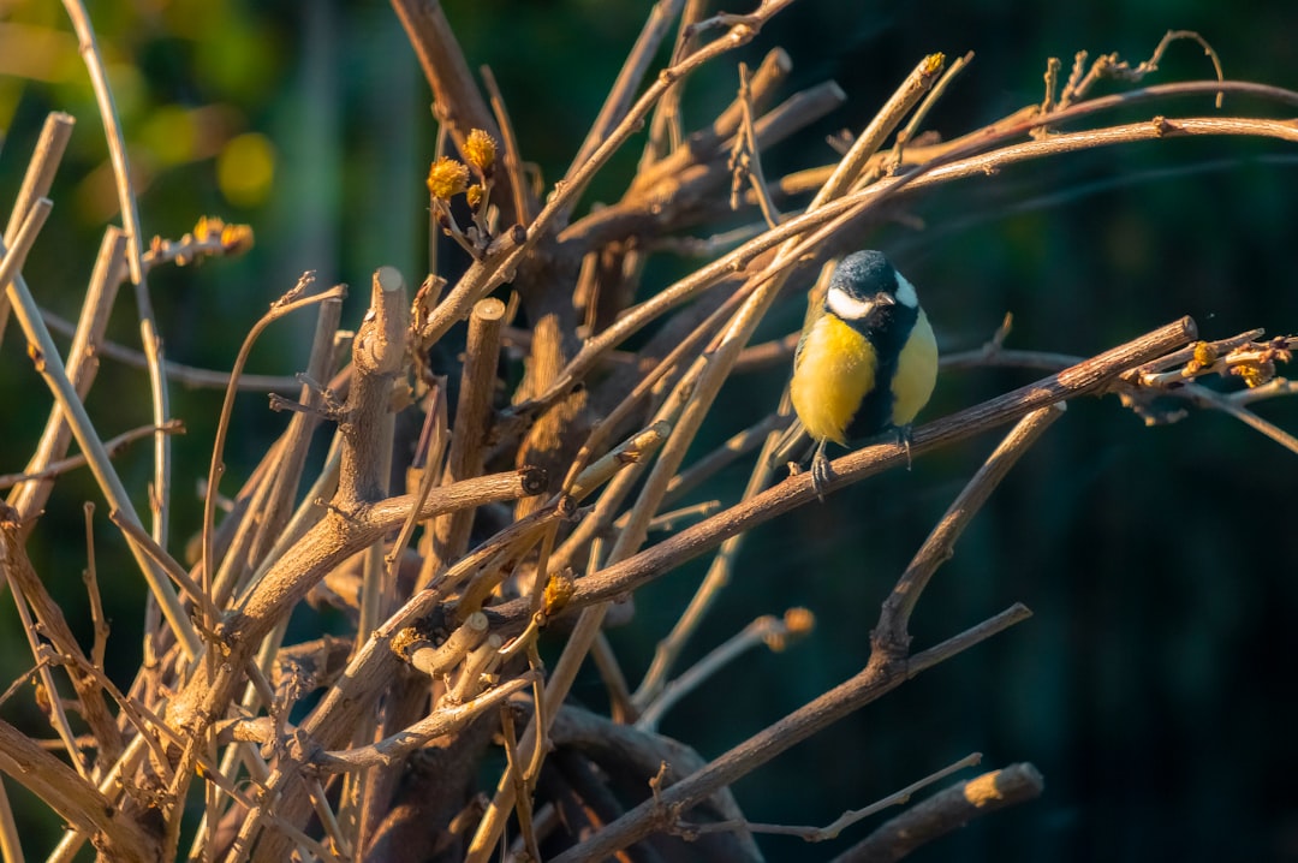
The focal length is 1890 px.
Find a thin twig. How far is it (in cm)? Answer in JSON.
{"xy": [774, 742], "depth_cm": 72.5}
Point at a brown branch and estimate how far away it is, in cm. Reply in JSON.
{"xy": [864, 469], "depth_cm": 66.7}
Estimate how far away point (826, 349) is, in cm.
84.3
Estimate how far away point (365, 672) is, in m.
0.661
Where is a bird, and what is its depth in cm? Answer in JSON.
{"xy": [862, 358], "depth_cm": 83.4}
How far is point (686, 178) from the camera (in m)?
0.932
